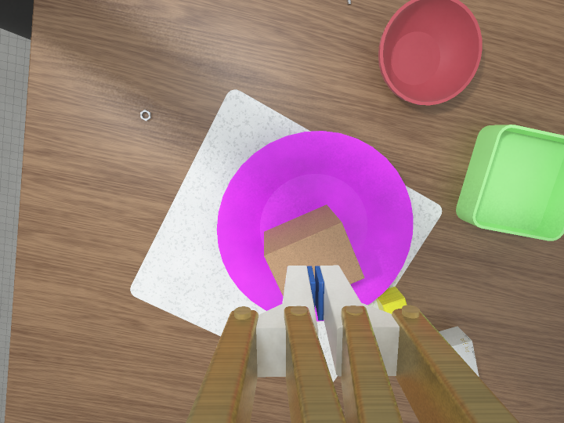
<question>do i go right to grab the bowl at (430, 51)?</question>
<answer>Yes</answer>
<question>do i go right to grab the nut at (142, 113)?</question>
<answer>No</answer>
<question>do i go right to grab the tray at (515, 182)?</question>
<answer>Yes</answer>
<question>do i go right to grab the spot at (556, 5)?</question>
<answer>Yes</answer>
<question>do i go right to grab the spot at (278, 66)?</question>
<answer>No</answer>
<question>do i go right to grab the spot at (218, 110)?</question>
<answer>No</answer>
